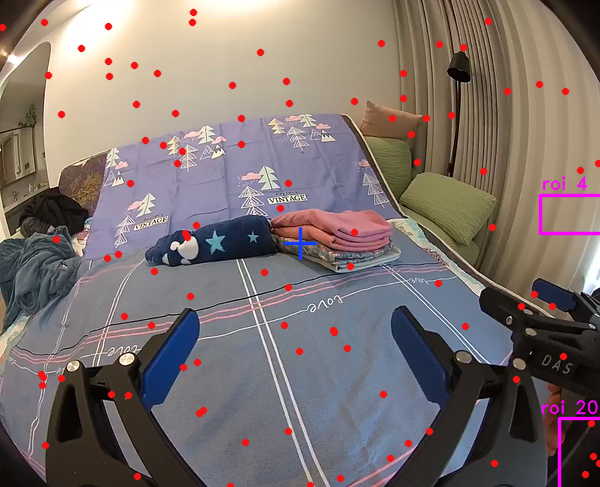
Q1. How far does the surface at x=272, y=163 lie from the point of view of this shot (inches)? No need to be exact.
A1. 42

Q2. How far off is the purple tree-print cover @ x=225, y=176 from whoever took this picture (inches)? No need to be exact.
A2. 39

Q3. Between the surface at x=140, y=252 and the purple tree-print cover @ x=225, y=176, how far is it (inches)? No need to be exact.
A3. 20

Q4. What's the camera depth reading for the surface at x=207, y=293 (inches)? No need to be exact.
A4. 16

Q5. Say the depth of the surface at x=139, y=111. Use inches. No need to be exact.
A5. 39

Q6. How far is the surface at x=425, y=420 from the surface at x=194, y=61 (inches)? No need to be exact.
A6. 68

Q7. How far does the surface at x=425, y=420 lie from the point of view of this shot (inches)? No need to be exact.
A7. 7

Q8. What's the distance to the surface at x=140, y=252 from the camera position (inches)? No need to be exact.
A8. 26

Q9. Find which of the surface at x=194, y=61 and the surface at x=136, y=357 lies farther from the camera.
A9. surface at x=194, y=61

